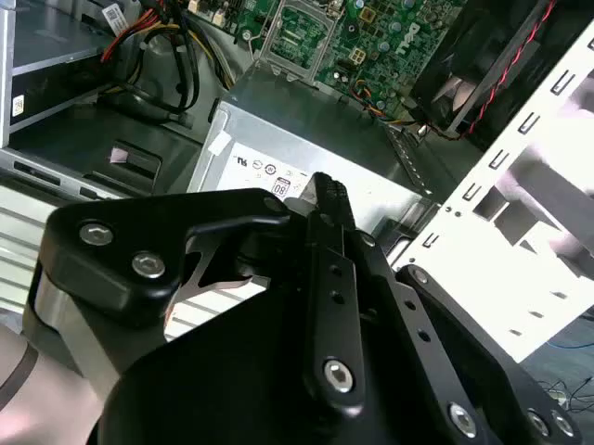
Of the two, the spot at pixel 64,314 and the spot at pixel 336,103, the farther is the spot at pixel 336,103.
In this image, the depth of the socket near 297,31 is roughly 30.7 centimetres.
From where the picture was taken, the spot at pixel 455,421 is about 6.2 centimetres away.
From the camera's viewpoint, the farther of the spot at pixel 61,283 and the spot at pixel 568,210 is the spot at pixel 568,210.
The range from the camera to the spot at pixel 109,76 is 31.6 centimetres.
Looking through the camera, the spot at pixel 100,296 is about 7.0 centimetres away.
